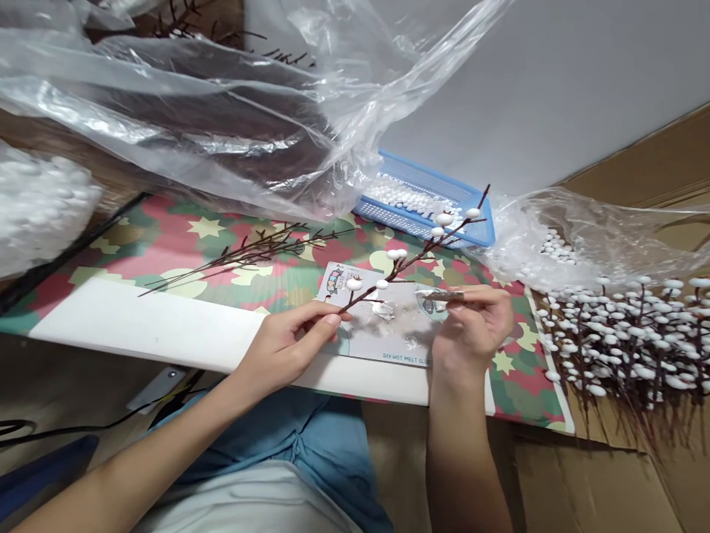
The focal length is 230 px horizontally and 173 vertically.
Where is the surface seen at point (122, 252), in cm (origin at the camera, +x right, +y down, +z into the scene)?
(-24.2, -2.0, 22.8)

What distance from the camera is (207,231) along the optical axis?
27.5 cm

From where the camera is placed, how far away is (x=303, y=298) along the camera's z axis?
10.95 inches

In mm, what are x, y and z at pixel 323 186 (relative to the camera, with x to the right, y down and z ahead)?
(-32, -107, 227)

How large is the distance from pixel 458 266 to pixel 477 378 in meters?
0.258

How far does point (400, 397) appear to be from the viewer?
0.874 feet

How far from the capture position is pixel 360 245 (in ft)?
1.173

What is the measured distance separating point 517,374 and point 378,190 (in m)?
0.434

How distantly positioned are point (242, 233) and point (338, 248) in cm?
13.1

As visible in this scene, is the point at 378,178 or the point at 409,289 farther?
the point at 378,178

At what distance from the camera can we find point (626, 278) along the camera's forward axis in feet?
1.197

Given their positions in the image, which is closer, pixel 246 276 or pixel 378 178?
pixel 246 276

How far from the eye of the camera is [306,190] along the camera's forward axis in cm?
22.0

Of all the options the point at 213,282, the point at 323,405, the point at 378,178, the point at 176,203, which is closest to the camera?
the point at 213,282

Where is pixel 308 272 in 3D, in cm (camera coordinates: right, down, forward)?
(-6.2, 0.9, 29.7)

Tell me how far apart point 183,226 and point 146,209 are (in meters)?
0.048

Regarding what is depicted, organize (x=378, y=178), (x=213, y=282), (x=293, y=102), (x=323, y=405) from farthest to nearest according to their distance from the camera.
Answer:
(x=378, y=178)
(x=323, y=405)
(x=213, y=282)
(x=293, y=102)

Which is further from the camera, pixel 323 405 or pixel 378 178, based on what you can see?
pixel 378 178

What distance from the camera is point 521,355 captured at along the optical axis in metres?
0.369

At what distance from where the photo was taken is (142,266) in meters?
0.230

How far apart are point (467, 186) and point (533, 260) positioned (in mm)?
223

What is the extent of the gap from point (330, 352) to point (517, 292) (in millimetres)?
373

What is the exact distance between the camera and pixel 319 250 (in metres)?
0.324
